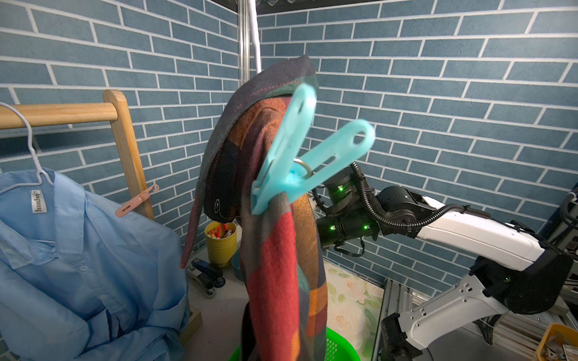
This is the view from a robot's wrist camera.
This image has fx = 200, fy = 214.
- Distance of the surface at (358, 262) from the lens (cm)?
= 86.7
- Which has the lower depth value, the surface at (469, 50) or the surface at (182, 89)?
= surface at (469, 50)
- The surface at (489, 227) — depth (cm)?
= 32.0
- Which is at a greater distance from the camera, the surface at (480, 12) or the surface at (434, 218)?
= surface at (480, 12)
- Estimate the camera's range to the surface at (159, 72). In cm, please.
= 57.2
